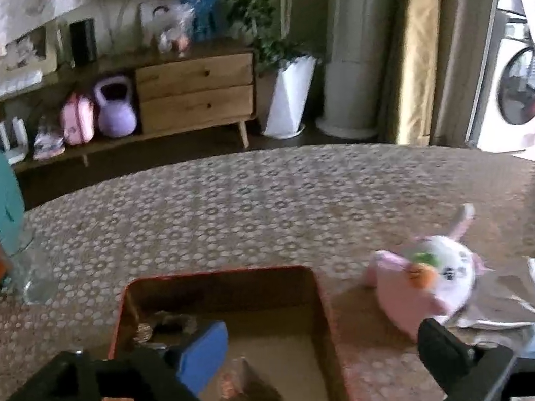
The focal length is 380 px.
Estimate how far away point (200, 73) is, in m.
1.427
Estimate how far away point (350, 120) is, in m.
1.857
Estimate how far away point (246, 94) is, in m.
1.585
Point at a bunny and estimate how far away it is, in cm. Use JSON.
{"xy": [429, 280], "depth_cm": 32.2}
